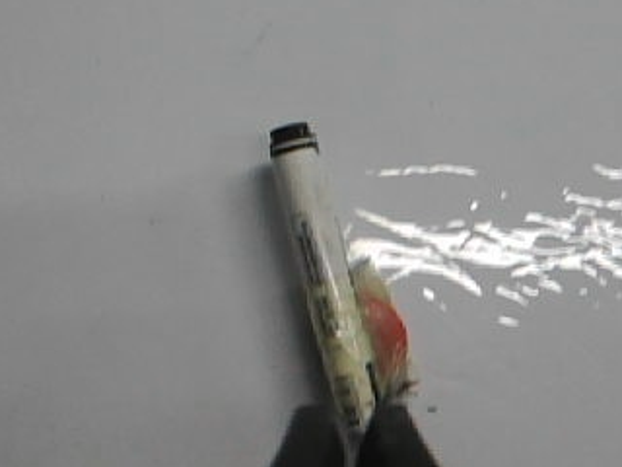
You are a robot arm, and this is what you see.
| camera range to the spot at pixel (109, 314) (centimeters) | 31.6 |
| the spot at pixel (162, 456) distance from lens (centimeters) | 31.6 |
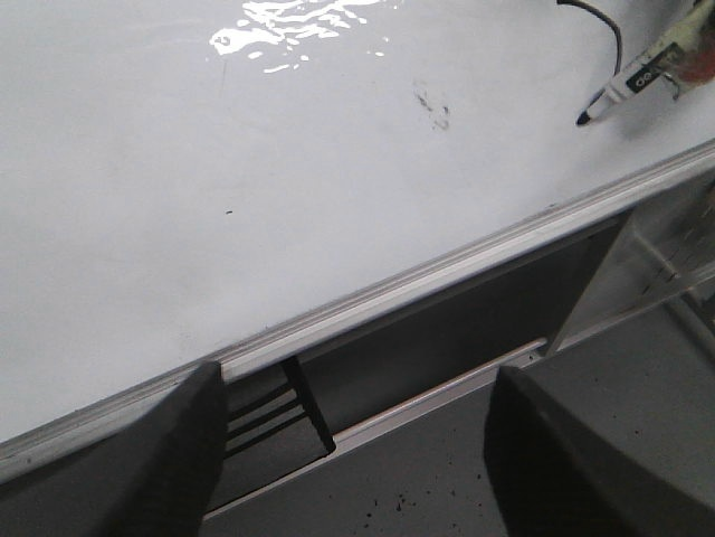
| camera range to the spot at pixel (434, 483) (centimeters) | 102.8 |
| the spot at pixel (277, 275) distance from lens (centimeters) | 28.5 |
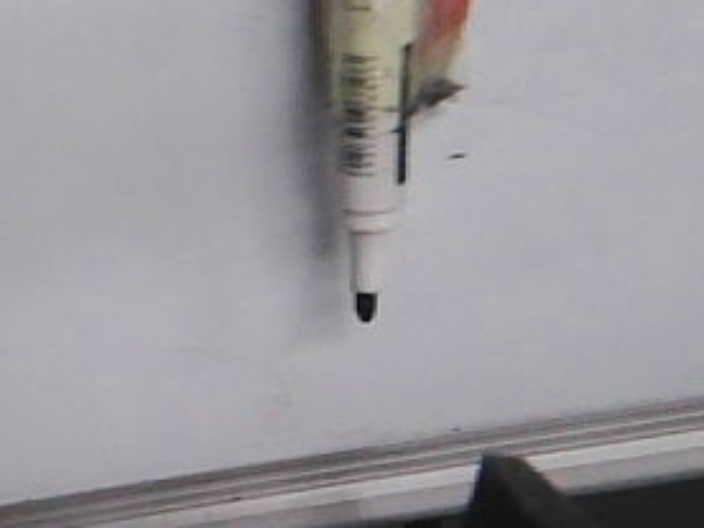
| camera range to the spot at pixel (559, 128) (centimeters) | 26.8 |
| the spot at pixel (3, 447) distance from lens (centimeters) | 28.1 |
